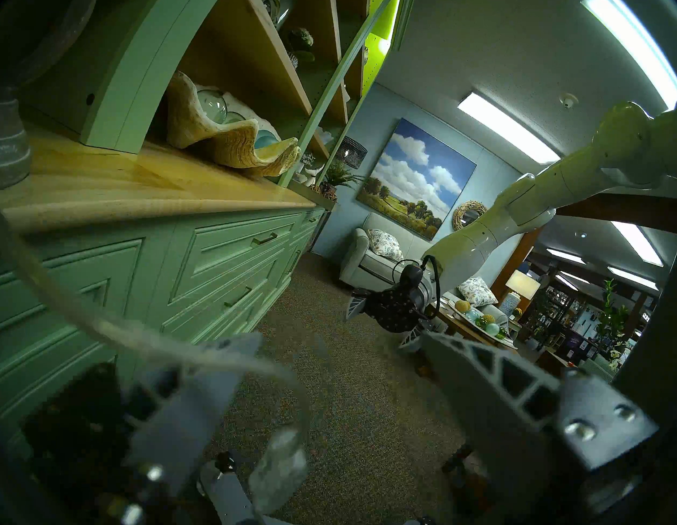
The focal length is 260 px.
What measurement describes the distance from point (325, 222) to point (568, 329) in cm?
516.8

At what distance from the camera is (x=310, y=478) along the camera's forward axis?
32.01 inches

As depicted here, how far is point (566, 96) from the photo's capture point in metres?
1.720

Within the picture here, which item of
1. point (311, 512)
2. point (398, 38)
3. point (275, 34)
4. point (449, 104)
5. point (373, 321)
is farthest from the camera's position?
point (449, 104)

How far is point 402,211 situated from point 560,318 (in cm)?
415.5

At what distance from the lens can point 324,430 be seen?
104.3 centimetres

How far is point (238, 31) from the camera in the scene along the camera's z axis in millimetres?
540

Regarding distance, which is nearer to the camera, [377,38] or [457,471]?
[457,471]

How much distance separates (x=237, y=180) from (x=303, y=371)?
104.3 centimetres

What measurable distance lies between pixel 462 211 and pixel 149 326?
3895mm

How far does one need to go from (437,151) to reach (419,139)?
285mm

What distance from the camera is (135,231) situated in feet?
0.820

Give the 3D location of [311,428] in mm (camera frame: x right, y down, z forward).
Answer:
(-112, 682, 1022)

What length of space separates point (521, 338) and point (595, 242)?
250.1cm

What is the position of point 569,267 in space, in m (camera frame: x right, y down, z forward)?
(4.692, 0.097, 4.691)

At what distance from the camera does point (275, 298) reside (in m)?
1.798

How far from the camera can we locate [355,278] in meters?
2.822

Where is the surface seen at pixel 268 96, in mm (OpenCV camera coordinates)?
(-300, -717, 1064)

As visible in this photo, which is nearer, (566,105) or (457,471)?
(457,471)

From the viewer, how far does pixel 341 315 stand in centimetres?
220.9

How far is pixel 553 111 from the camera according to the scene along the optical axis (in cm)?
200.5

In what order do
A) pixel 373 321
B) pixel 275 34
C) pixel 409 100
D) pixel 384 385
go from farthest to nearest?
pixel 409 100 → pixel 373 321 → pixel 384 385 → pixel 275 34

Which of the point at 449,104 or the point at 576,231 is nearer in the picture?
the point at 449,104
